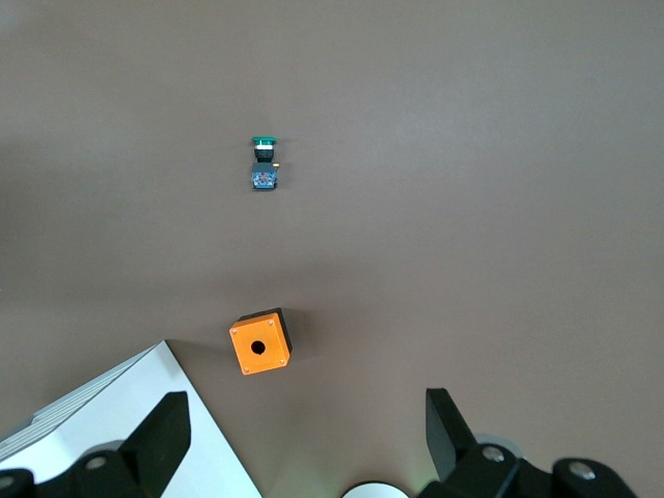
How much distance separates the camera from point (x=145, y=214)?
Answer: about 0.662 m
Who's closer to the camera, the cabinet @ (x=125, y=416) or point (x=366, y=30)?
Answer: the cabinet @ (x=125, y=416)
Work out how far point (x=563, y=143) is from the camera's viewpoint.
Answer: about 0.605 m
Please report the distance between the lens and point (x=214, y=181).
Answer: about 0.646 m
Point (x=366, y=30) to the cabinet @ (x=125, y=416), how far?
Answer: about 0.637 m
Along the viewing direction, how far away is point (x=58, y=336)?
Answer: about 0.705 m
